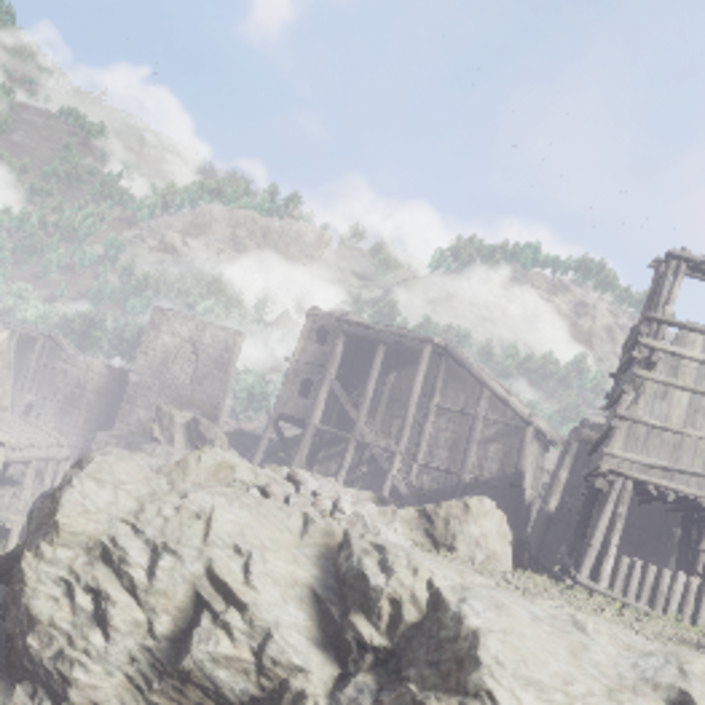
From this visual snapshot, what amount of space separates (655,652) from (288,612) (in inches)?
220

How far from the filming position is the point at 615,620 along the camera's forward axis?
639 inches

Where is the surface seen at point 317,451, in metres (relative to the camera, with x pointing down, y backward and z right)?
(5.15, -43.52, -1.94)

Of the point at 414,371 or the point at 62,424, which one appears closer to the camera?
the point at 414,371

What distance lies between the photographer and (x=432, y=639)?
12.3 metres

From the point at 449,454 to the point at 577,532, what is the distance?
18272 mm

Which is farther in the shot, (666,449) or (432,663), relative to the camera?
(666,449)

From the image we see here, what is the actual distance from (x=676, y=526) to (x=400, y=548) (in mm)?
15011

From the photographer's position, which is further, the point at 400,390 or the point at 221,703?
the point at 400,390

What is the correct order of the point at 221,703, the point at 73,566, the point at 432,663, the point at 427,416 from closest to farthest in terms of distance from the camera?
1. the point at 432,663
2. the point at 221,703
3. the point at 73,566
4. the point at 427,416

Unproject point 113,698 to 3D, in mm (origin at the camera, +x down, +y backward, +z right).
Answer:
(5506, -13336, -3814)

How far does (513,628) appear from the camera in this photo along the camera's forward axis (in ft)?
40.2

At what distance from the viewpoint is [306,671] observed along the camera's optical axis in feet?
41.8

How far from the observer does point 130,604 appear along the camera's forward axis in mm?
13727

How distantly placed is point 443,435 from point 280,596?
2832 cm

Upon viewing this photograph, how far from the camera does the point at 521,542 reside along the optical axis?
2126 cm

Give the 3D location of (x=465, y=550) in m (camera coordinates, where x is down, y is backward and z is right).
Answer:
(4.32, -18.77, 2.34)

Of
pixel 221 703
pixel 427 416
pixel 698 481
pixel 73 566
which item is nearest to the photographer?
pixel 221 703

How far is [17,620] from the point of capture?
1409cm

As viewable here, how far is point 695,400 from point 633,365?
160 centimetres

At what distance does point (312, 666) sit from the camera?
12.8 metres

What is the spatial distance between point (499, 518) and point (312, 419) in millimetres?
22665

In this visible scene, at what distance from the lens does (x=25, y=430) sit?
105 feet
